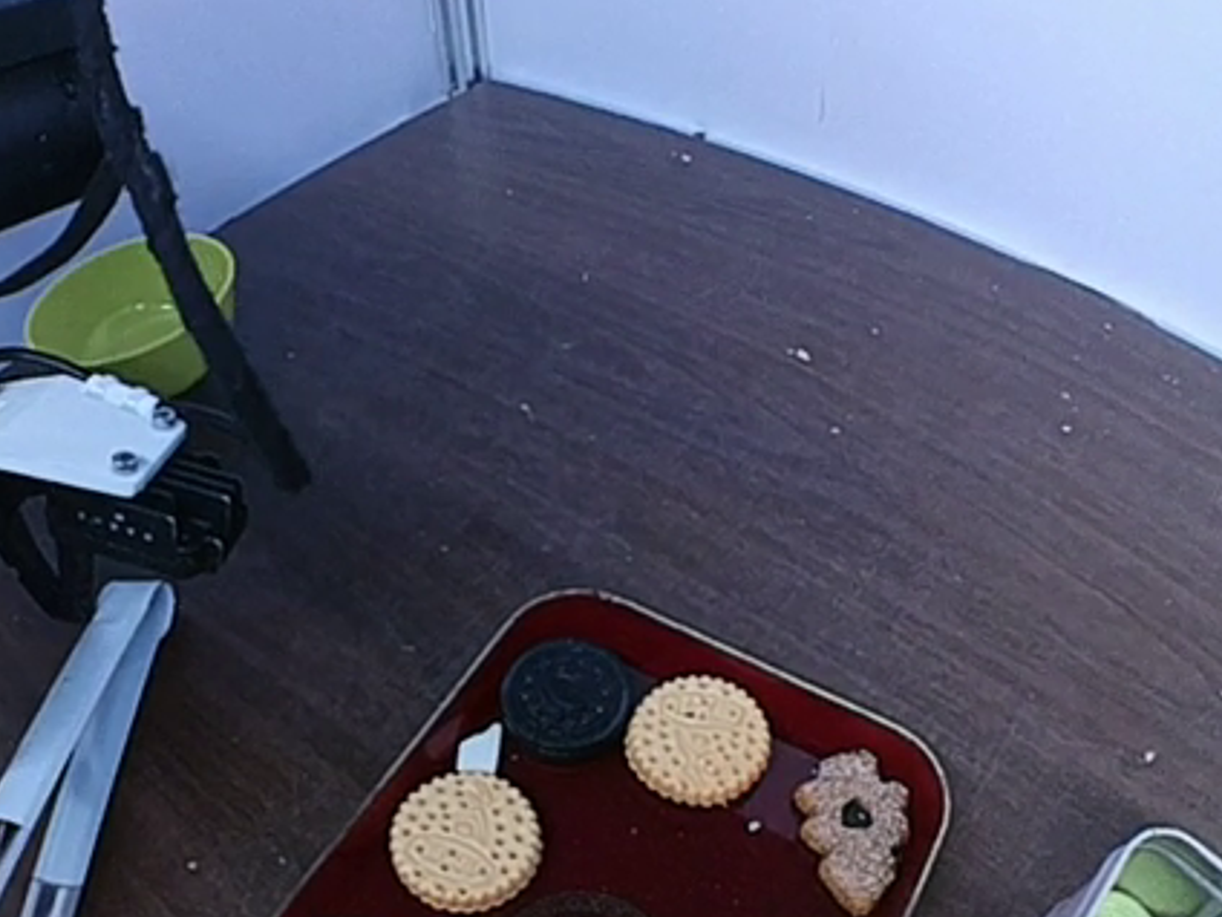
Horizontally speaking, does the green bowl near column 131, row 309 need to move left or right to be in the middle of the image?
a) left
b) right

b)

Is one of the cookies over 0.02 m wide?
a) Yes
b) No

a)

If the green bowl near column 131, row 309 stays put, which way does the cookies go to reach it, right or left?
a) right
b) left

b)

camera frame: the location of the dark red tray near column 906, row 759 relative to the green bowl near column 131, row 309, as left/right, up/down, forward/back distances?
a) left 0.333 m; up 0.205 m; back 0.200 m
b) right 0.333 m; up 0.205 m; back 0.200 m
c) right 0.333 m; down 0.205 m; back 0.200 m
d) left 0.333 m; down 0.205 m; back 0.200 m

c)

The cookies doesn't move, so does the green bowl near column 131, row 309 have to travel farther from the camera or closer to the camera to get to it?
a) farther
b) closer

b)

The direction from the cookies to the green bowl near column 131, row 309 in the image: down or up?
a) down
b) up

b)

